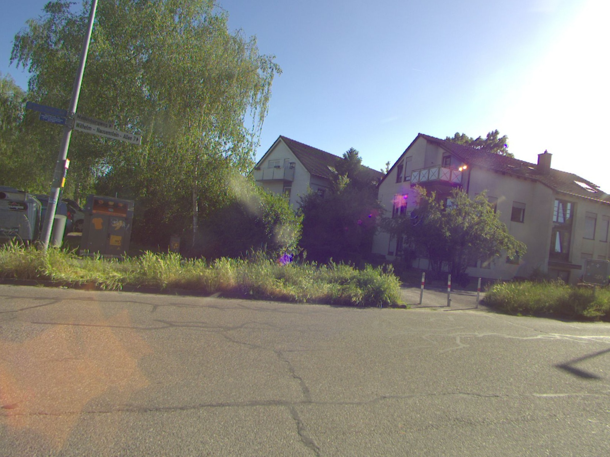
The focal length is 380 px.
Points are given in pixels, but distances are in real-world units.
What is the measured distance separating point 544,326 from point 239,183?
10748 mm

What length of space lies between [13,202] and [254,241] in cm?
675

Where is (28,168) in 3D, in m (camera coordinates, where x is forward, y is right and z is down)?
(37.13, -25.85, -5.34)

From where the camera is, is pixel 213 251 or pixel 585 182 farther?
pixel 585 182

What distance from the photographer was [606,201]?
1002 inches

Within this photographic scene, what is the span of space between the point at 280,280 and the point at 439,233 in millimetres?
11627

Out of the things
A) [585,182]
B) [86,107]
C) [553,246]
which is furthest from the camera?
[585,182]

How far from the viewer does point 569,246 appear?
24818mm

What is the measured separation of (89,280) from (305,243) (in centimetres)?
1709

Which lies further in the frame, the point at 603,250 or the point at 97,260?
the point at 603,250

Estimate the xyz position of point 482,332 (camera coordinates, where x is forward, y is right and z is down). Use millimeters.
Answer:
(7978, 3906, 2195)

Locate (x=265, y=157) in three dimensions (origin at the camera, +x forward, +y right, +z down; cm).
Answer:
(3995, -403, -710)

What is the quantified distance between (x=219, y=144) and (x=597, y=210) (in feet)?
86.6

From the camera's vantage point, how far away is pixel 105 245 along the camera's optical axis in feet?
36.9

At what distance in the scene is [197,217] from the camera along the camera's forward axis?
1439cm

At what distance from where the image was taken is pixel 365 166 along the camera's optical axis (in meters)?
34.5

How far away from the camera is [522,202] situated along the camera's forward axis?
24913 millimetres

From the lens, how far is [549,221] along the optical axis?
2382 centimetres

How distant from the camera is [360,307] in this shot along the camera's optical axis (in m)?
9.60

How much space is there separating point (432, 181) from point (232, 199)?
1709 centimetres

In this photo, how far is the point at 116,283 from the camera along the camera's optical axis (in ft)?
26.6

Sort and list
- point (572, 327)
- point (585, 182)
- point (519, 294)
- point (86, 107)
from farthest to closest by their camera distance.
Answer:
point (585, 182), point (86, 107), point (519, 294), point (572, 327)

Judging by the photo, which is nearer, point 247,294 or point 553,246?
point 247,294
